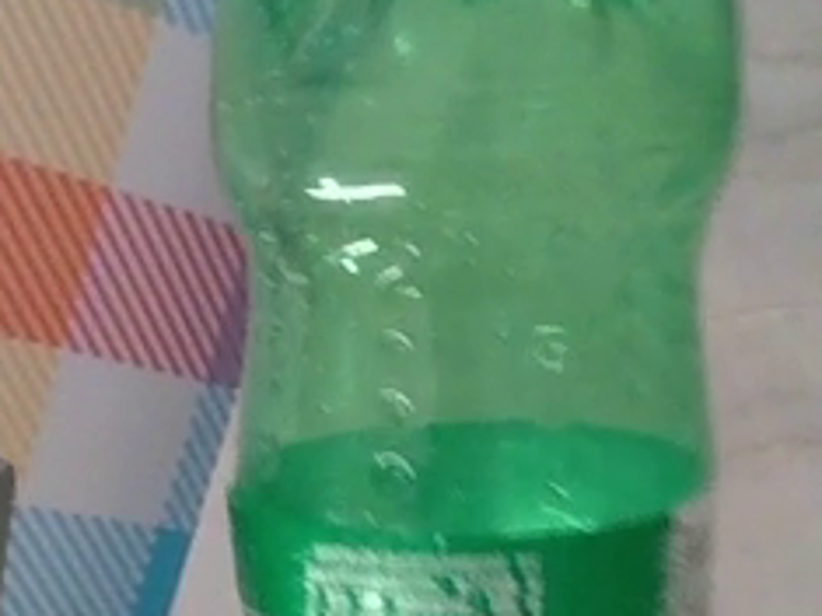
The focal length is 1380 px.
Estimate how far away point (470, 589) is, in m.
0.153
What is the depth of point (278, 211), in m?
0.161
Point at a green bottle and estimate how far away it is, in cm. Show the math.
Position in the image: (477, 386)
Opposite edges: (243, 432), (711, 432)
Size in pixels = 711 - 243 = 468 px
Physical size: about 5.6 cm
Depth = focal length * physical size / size in pixels = 1380 * 5.6 / 468 = 16.5 cm
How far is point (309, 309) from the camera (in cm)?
16.1
